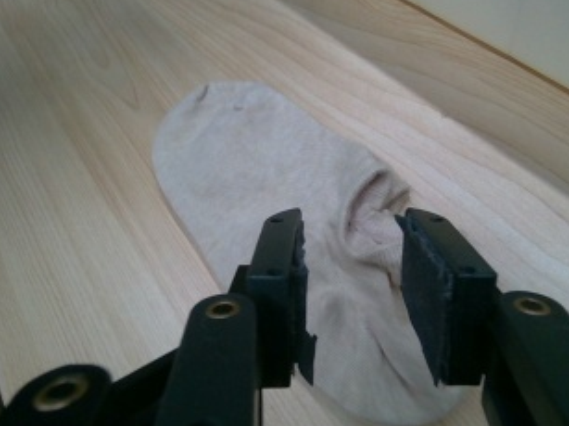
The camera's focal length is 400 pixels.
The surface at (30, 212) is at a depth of 232 millimetres.
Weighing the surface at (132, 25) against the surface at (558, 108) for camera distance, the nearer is the surface at (558, 108).
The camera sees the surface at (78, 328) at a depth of 191 millimetres.
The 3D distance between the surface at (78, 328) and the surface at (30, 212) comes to 81 millimetres.
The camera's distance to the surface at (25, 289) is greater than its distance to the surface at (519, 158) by 48 millimetres.
